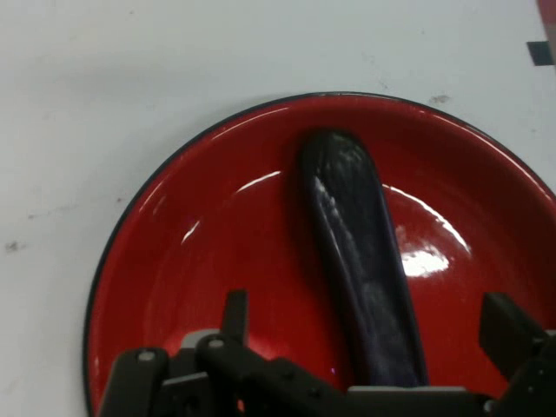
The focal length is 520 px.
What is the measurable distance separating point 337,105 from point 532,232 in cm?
12.5

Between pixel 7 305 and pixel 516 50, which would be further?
pixel 516 50

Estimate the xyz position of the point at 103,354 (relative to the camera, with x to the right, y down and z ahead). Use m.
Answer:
(-0.081, 0.068, 0.245)

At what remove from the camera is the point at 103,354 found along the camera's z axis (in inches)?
9.64

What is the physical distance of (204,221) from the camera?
29.5 centimetres

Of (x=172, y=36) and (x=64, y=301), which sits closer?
(x=64, y=301)

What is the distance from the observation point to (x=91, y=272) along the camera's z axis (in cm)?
29.0

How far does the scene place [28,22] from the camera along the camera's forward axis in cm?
33.9

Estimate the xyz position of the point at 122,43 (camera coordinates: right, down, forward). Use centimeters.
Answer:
(-9.9, -10.4, 33.4)

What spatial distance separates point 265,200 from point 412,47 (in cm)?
13.8

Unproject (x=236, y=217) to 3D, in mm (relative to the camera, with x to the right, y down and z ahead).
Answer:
(-24, 6, 298)

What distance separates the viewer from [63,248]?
294 millimetres

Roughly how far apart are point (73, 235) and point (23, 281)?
3.5 cm

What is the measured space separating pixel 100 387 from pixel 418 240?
180 mm

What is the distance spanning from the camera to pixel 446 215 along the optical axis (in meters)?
0.301

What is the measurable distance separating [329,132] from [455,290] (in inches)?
4.36

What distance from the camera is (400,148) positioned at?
0.993 feet

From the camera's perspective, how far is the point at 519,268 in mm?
287

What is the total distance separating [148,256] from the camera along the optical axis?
0.276 m

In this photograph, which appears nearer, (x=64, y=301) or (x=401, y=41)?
(x=64, y=301)

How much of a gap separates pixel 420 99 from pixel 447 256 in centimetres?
9.9
